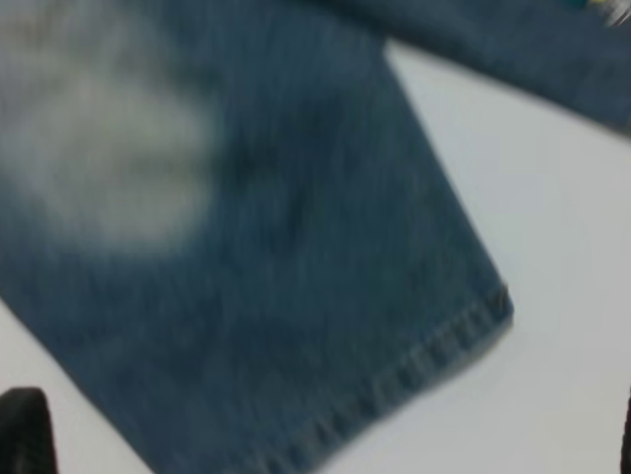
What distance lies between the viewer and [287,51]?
1.280 ft

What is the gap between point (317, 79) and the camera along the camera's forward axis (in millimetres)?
390

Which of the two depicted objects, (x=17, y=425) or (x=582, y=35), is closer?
(x=17, y=425)

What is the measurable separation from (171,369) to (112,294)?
4.3cm

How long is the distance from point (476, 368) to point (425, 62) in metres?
0.166

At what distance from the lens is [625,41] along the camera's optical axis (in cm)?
44.2

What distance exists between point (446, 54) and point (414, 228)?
0.105 meters

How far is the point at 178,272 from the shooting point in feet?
1.132

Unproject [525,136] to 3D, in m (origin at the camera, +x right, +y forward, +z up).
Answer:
(0.114, 0.408, 0.055)

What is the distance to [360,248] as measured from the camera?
1.203ft

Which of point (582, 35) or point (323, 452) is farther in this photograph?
point (582, 35)

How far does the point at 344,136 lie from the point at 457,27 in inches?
3.79

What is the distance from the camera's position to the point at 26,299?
0.330 m

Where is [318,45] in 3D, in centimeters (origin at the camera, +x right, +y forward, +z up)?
(0.2, 39.5, 10.1)

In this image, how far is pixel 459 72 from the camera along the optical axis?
1.351ft

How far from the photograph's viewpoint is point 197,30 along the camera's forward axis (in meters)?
0.382

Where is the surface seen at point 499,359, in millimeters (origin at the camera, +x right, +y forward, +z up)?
(90, 365, -60)

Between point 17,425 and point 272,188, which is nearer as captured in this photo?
point 17,425

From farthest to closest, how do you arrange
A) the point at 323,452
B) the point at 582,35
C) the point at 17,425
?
the point at 582,35 > the point at 323,452 > the point at 17,425

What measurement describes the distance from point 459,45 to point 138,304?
0.727 ft

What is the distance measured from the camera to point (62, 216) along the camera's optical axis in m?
0.342

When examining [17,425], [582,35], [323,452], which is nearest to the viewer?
[17,425]

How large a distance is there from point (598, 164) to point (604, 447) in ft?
0.493
